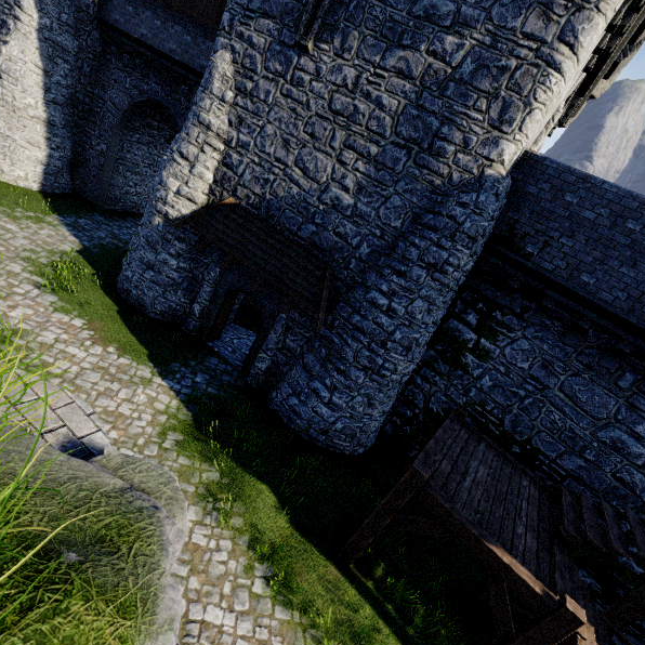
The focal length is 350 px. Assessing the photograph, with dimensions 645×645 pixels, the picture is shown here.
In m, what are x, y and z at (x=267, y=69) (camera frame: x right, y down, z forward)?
(-1.65, -7.61, 10.41)

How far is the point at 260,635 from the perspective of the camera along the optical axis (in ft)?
20.4

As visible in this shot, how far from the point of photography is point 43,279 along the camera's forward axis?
1192 cm

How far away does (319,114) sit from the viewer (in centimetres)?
1001

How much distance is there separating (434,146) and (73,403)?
941 cm

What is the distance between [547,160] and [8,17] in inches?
863

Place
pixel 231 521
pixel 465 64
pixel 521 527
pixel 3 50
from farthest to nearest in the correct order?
pixel 3 50 → pixel 465 64 → pixel 231 521 → pixel 521 527

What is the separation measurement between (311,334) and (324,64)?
7.85 m

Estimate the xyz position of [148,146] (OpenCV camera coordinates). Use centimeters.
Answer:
(-982, -994, 1946)

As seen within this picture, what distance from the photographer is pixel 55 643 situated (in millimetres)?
1220

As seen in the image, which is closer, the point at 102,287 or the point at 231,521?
the point at 231,521

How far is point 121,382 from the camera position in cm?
973

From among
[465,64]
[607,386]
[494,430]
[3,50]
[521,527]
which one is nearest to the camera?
[521,527]

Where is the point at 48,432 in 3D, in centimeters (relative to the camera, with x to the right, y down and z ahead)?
(-218, 87, 273)

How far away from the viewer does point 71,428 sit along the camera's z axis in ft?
9.35

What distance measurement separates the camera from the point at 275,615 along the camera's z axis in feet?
21.7

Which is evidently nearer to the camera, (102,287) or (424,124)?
(424,124)

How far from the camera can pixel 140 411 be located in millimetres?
9272

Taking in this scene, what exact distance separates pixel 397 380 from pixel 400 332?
1612 millimetres

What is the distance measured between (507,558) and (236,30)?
49.2 feet

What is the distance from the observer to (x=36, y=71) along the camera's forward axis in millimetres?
15307

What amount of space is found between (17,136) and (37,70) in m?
3.05

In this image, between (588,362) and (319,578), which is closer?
(319,578)
